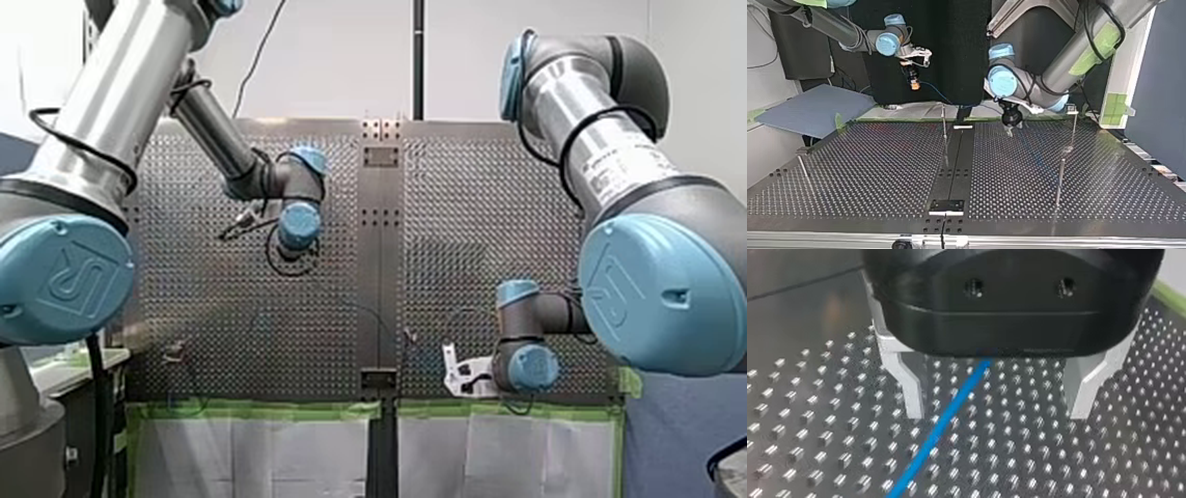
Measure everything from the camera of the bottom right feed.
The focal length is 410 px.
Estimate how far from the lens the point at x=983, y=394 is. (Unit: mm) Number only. 331
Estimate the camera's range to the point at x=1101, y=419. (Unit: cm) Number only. 35
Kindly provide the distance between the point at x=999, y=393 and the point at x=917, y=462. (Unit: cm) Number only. 10
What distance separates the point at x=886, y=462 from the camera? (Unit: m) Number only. 0.26
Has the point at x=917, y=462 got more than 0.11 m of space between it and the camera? yes
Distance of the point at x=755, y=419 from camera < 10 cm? no
